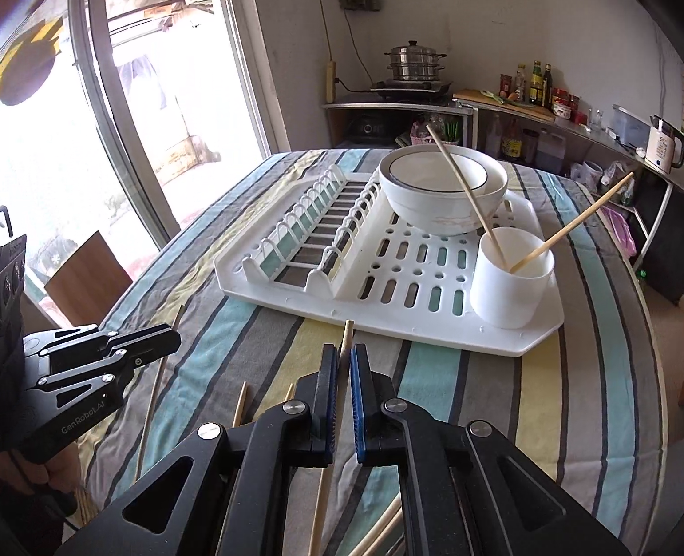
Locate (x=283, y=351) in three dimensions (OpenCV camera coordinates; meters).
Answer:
(-0.053, 0.066, 0.236)

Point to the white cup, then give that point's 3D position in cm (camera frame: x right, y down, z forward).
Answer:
(512, 277), at (12.1, -0.1, 16.8)

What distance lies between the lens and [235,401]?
20.5 cm

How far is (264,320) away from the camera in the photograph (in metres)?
0.264

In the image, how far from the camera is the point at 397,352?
0.720ft

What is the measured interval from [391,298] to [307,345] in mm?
88

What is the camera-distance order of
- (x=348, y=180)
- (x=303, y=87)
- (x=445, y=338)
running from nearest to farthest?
(x=445, y=338) < (x=348, y=180) < (x=303, y=87)

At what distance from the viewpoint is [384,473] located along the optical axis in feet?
0.499

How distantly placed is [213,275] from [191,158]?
3.750 m

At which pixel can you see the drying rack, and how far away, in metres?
[431,337], 0.207 metres

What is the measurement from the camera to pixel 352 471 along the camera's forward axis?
15.6 centimetres

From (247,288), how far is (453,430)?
0.258 metres

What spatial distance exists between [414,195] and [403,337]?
5.28 inches

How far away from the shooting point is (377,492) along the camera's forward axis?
143 mm

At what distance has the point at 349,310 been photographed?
246mm

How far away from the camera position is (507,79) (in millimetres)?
923

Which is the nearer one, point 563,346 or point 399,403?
point 399,403

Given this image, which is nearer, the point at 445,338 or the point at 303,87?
the point at 445,338

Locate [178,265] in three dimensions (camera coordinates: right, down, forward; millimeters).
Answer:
(-248, -20, 362)
